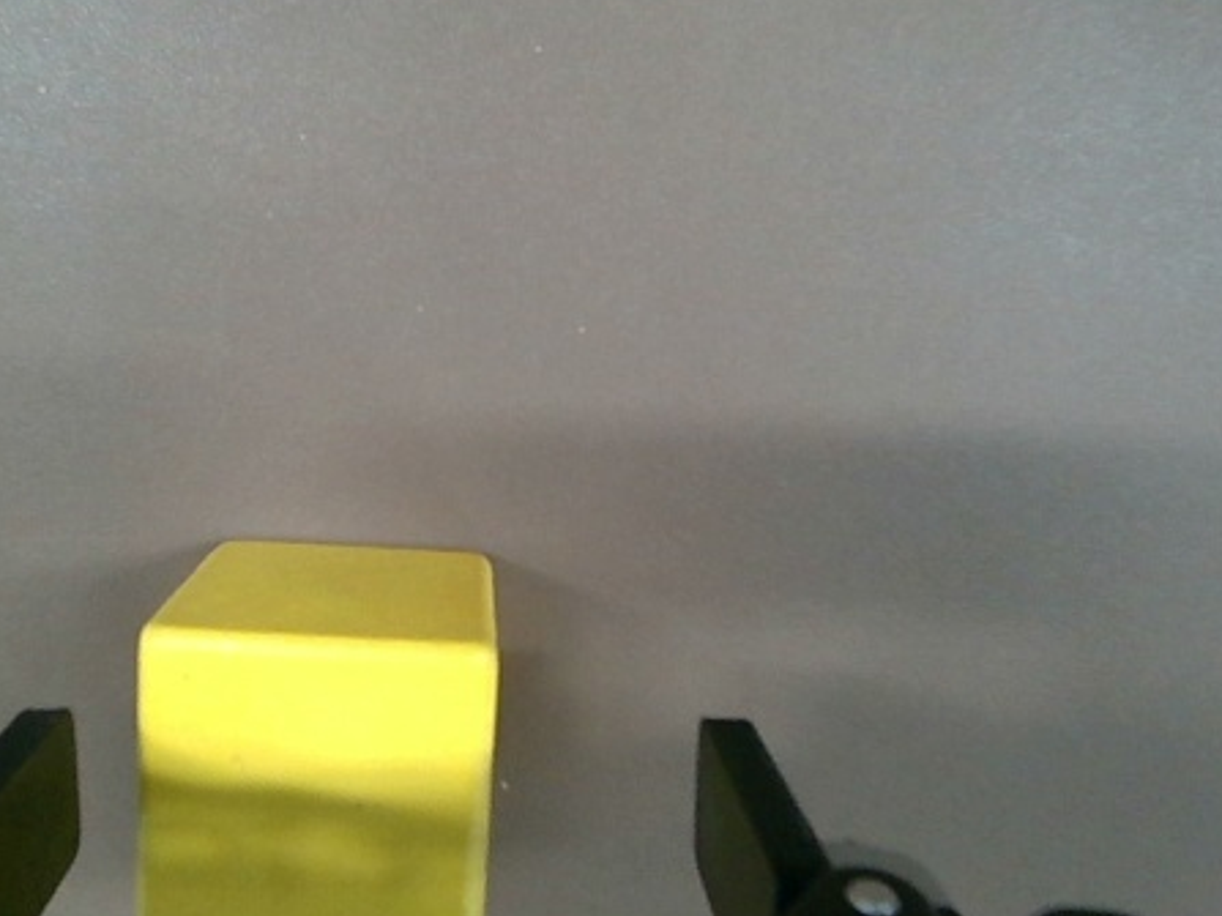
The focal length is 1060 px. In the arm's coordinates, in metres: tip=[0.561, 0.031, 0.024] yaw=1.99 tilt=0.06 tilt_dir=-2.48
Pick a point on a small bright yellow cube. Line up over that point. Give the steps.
Small bright yellow cube: pixel (318, 753)
Spot straight below the gripper: (396, 744)
Offset right in the image ≈ -0.010 m
Offset up in the image ≈ 0.005 m
Image right, in the arm's axes = (cos(yaw), sin(yaw)) = (cos(1.99), sin(1.99)) = (-0.407, 0.913)
Image up, in the arm's axes = (-sin(yaw), cos(yaw)) = (-0.913, -0.407)
Move = offset right · image right + offset up · image up = -0.010 · (-0.407, 0.913) + 0.005 · (-0.913, -0.407) = (0.000, -0.011) m
Goal = tip + move = (0.561, 0.031) + (0.000, -0.011) = (0.561, 0.020) m
Length of the move = √(0.000² + (-0.011)²) = 0.011 m
Lined up before the move (within 0.02 m)? 0.011 < 0.02, so yes
